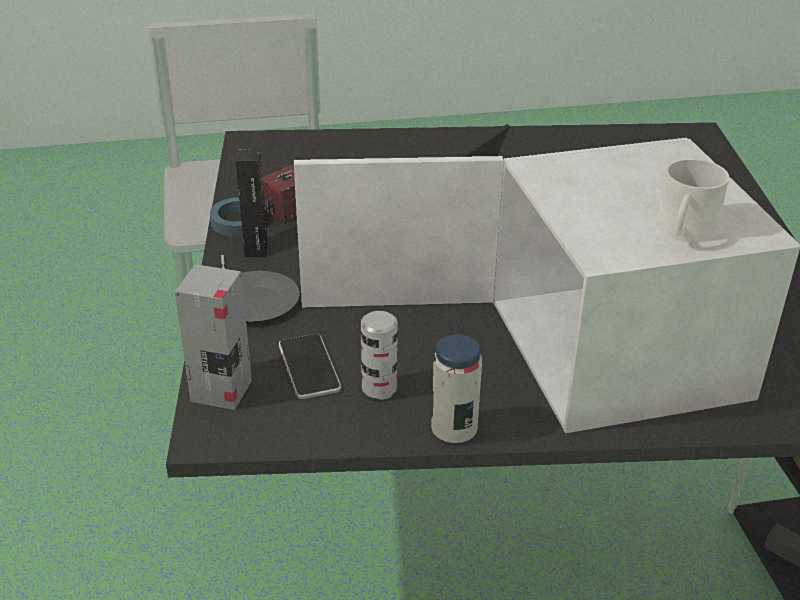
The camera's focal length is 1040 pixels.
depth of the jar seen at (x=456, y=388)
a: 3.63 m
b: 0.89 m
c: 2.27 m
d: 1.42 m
d

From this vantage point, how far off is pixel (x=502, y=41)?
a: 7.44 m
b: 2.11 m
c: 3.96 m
c

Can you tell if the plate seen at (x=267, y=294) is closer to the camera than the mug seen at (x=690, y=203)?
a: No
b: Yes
a

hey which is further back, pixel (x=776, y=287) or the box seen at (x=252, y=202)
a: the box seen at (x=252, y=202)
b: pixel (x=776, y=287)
a

